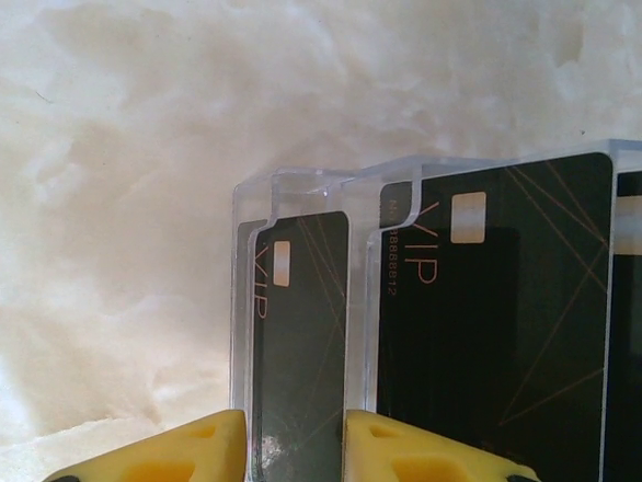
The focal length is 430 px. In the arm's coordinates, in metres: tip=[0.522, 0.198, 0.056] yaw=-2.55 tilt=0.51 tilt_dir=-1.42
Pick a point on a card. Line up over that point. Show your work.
Card: pixel (494, 314)
Spot straight below the gripper: (283, 414)
Error right in the picture ≈ 0.038 m
Error up in the picture ≈ 0.026 m
Picture right, in the arm's axes = (cos(yaw), sin(yaw)) = (cos(-2.55), sin(-2.55)) = (-0.830, -0.558)
Picture up, in the arm's axes = (-sin(yaw), cos(yaw)) = (0.558, -0.830)
Move = error right * picture right + error up * picture up = 0.038 * (-0.830, -0.558) + 0.026 * (0.558, -0.830) = (-0.017, -0.043) m
New position = tip + move = (0.522, 0.198) + (-0.017, -0.043) = (0.505, 0.155) m
Distance to move = sqrt((-0.017)^2 + (-0.043)^2) = 0.046 m
Lined up before moving (within 0.02 m)? 0.046 >= 0.02, so no
